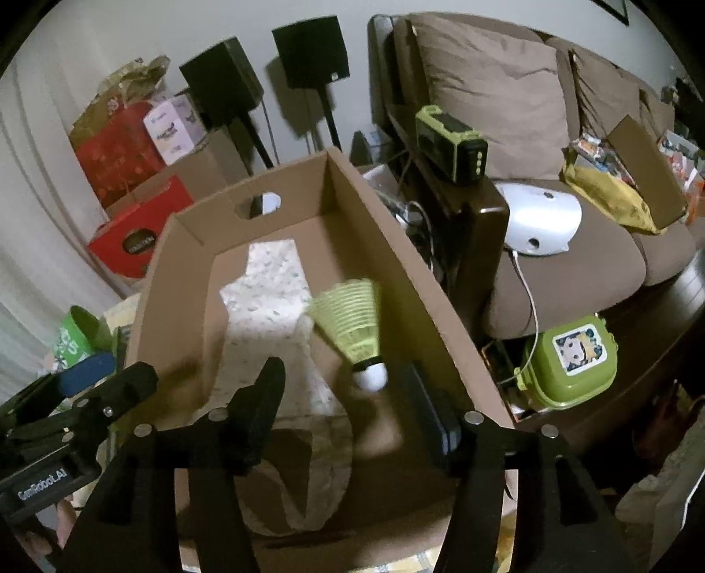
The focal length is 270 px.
direct distance the shuttlecock at (355, 326)–the spot at pixel (458, 88)	69 centimetres
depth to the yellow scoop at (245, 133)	Not found
